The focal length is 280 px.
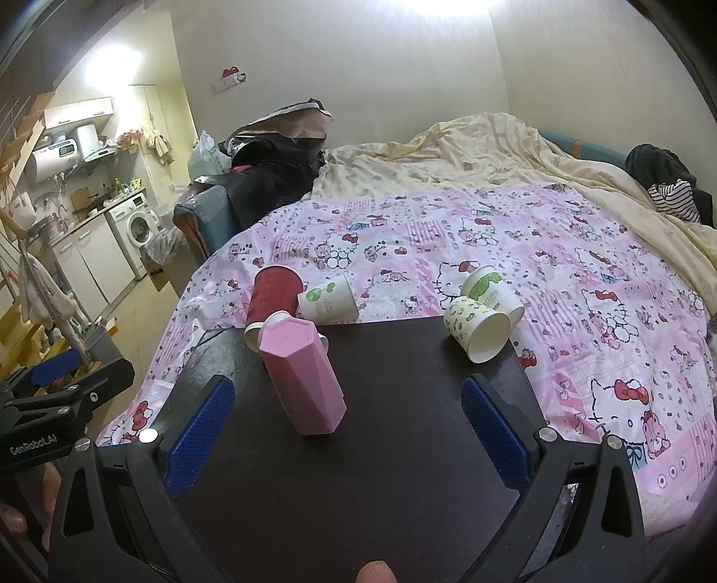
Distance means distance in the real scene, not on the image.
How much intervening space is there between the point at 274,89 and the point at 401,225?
1406mm

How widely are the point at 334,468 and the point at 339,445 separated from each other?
2.8 cm

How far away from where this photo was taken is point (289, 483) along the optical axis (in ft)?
0.758

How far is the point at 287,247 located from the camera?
2.147ft

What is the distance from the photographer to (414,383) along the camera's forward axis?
0.314 metres

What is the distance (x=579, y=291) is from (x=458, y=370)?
27.3 cm

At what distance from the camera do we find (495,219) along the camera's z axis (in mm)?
606

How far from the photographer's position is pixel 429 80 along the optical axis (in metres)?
1.270

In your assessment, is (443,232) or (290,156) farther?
(290,156)

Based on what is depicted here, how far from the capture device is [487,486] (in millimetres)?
189

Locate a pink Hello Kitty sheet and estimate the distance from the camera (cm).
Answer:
(516, 251), 48.1 cm

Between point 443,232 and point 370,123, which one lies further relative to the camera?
point 370,123

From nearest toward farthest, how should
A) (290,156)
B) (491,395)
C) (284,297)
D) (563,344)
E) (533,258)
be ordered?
(491,395) → (563,344) → (284,297) → (533,258) → (290,156)

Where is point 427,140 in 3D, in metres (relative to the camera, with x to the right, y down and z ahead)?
(0.438, -0.855, 1.286)

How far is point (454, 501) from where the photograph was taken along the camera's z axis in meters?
0.188

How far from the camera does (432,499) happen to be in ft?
0.640

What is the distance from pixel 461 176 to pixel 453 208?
0.459 meters

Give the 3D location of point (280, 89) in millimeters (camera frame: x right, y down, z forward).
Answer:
(-410, -1284, 1314)
